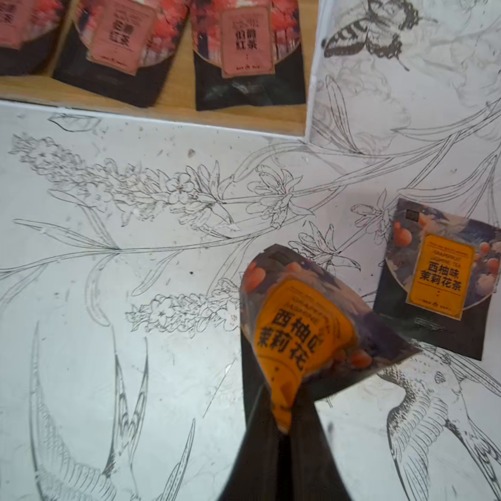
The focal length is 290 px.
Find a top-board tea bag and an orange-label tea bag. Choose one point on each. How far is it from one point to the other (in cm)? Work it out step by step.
Top-board tea bag: at (245, 15), depth ≈ 21.7 cm
Orange-label tea bag: at (129, 18), depth ≈ 21.7 cm
Offset across the image ≈ 8.6 cm
Depth offset = 21.7 − 21.7 = 0.0 cm
Distance = √(offset across the image² + depth offset²) = √(8.6² + 0.0²) = 8.6 cm
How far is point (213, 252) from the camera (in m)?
0.218
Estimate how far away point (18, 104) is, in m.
0.229
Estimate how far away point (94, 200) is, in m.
0.222
